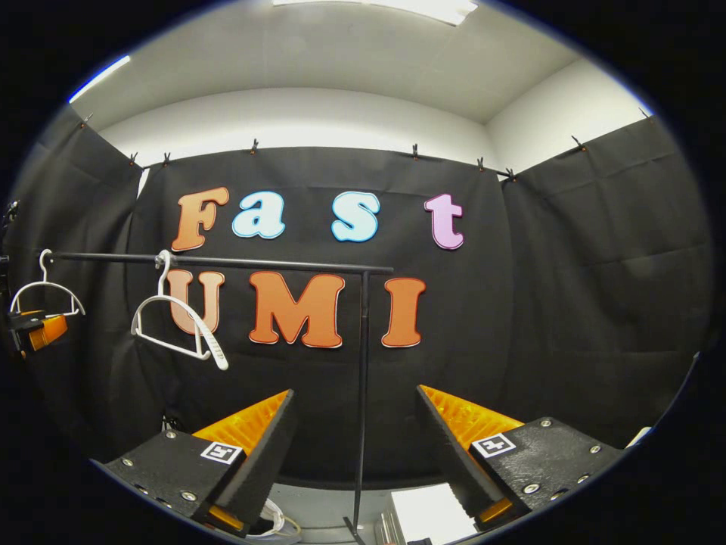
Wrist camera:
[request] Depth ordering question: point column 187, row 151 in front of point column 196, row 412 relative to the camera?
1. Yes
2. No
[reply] 2. No
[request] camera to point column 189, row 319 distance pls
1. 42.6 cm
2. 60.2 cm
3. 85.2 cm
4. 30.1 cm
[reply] 3. 85.2 cm
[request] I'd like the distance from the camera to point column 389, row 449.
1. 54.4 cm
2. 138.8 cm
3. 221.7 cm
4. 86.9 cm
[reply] 4. 86.9 cm
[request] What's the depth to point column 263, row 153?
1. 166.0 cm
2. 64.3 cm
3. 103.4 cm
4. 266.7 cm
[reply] 3. 103.4 cm
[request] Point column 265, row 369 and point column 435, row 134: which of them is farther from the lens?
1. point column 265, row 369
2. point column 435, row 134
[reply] 2. point column 435, row 134
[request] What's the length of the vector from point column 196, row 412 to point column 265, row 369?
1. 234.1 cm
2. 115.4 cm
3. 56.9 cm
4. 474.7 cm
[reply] 3. 56.9 cm
